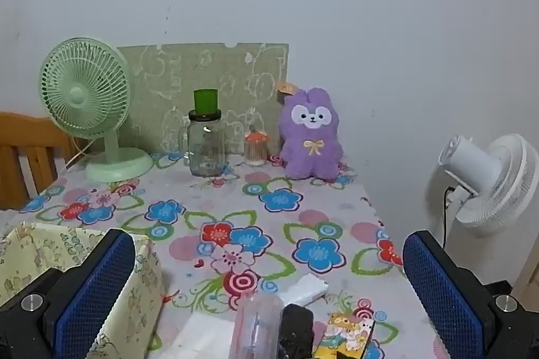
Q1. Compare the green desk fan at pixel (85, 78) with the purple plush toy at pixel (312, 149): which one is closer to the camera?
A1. The green desk fan.

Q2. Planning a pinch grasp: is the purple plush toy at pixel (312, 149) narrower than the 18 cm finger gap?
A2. Yes.

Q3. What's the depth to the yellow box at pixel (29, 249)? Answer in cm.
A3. Approximately 33.0 cm.

